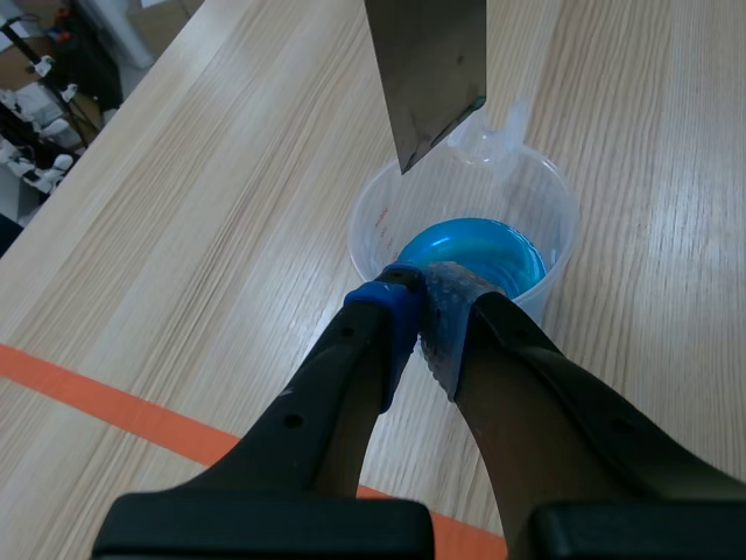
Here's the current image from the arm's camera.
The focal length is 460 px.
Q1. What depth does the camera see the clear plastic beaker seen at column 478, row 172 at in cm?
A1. That's 21.5 cm.

